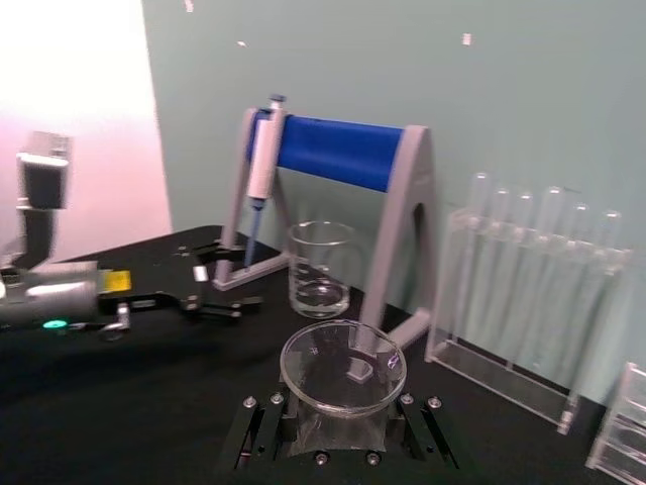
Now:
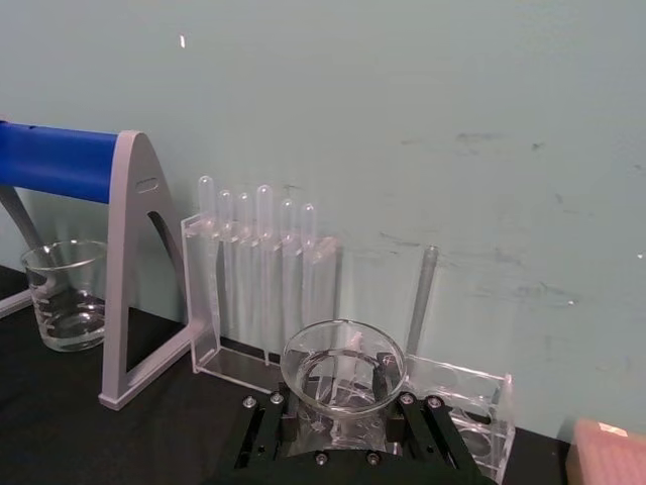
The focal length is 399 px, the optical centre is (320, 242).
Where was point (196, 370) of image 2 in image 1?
[429, 359]
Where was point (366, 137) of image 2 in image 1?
out of view
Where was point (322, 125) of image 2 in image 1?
[632, 125]
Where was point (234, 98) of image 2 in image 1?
[518, 95]
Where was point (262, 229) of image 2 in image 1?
[542, 232]
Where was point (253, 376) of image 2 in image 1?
[491, 379]
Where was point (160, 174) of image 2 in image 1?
[433, 167]
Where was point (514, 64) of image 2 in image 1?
out of view
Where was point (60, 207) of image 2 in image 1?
[306, 191]
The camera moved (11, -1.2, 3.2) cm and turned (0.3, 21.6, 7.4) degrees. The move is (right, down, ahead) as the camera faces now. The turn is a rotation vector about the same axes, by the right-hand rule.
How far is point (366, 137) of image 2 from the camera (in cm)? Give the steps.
Same point in image 1: out of view, so can't triangulate
Estimated depth ≈ 37.4 cm
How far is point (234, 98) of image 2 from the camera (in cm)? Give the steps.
Same point in image 1: (518, 95)
Lens distortion: small
Corrected for the turn = (518, 95) rotated by (-0.3, -21.6, -7.4) degrees = (336, 98)
Parallax in x = 336 - 234 = 102 px
Pixels from centre = 336 - 320 = 16 px
Depth = (focal length · move right - pixels from centre · move ahead) / parallax = (399 · 11 - 16 · 3.2) / 102 = (4389 - 51.2) / 102 = 4337.8 / 102 = 42.5 cm
